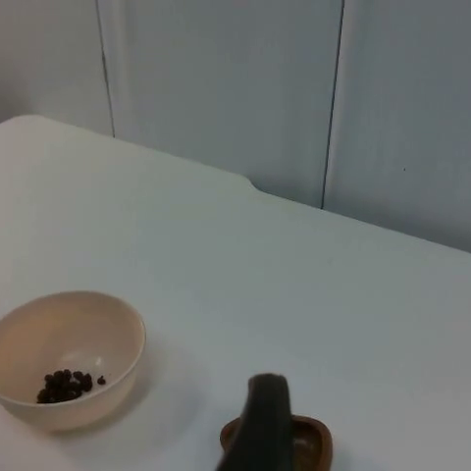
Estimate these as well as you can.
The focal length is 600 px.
[INFO] depth of the bowl at <63, 358>: 59.9cm
[INFO] 3D distance between the bowl at <63, 358> and the cup at <306, 443>: 25.4cm
[INFO] object width the bowl at <63, 358>: 14.2cm
